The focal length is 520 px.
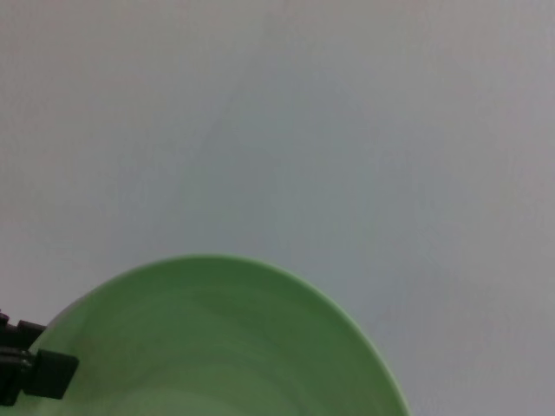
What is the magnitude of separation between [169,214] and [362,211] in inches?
8.80

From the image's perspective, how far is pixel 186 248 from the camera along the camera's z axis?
0.60 m

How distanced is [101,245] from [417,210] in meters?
0.36

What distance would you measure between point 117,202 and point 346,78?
0.31 m

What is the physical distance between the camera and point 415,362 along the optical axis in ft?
1.76

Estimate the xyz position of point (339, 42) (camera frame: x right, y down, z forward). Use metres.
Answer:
(0.067, -0.200, 0.633)

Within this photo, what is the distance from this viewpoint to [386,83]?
613 millimetres

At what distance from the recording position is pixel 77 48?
671mm

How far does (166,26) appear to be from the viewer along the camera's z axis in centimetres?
66.6

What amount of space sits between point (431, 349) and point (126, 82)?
0.47m

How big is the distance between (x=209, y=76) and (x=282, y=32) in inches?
4.12

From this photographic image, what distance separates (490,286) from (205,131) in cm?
36.4

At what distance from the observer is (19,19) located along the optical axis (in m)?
0.69

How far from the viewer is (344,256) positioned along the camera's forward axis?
0.57 metres

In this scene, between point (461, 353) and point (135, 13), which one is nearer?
point (461, 353)

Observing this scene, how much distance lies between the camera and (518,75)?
58.8 centimetres

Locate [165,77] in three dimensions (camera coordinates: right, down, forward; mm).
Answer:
(-146, -163, 653)

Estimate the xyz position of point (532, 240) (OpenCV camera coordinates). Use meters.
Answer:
(0.257, 0.032, 0.546)

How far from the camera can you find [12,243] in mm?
627
